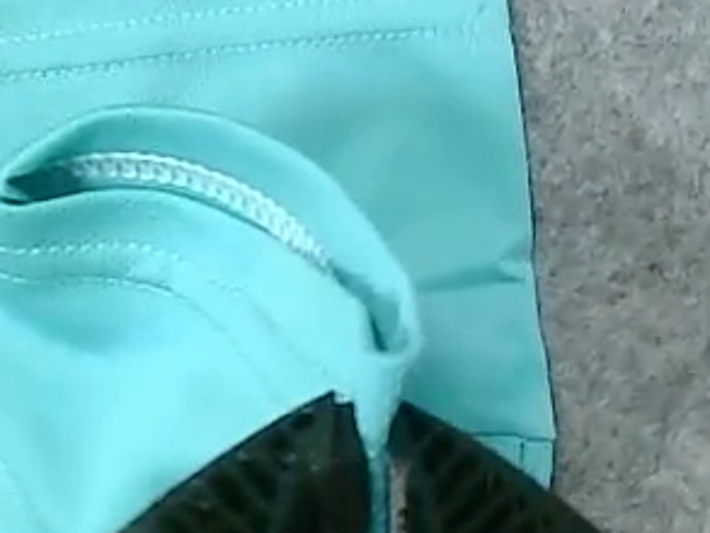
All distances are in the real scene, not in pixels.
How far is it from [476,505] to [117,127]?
92mm

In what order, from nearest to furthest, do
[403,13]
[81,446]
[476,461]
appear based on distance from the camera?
[476,461] < [81,446] < [403,13]

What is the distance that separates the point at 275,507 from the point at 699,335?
5.11 inches

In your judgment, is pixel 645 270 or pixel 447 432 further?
pixel 645 270

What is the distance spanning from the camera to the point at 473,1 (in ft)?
0.687

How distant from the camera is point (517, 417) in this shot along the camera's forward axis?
0.710 feet

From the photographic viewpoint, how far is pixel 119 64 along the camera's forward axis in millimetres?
213

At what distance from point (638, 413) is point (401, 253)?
5.9cm

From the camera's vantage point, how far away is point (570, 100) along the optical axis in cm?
21.3

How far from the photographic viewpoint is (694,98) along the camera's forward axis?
0.695 ft

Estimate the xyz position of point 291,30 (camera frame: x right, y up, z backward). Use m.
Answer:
(-0.012, 0.045, -0.211)

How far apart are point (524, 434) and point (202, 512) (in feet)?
0.379

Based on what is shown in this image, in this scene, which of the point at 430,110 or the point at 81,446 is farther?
the point at 430,110

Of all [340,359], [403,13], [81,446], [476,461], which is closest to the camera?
[476,461]

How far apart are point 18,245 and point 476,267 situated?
0.276 ft

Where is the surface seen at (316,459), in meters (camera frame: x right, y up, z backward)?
(-0.004, -0.021, -0.123)

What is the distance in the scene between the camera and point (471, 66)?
8.31 inches

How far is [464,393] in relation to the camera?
0.216 meters

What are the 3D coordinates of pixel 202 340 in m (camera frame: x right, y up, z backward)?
(-0.024, -0.012, -0.178)

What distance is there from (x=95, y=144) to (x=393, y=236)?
0.062 meters

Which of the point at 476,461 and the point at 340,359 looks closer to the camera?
the point at 476,461

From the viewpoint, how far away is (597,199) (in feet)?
0.705

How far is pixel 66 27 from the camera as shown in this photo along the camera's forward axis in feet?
0.700
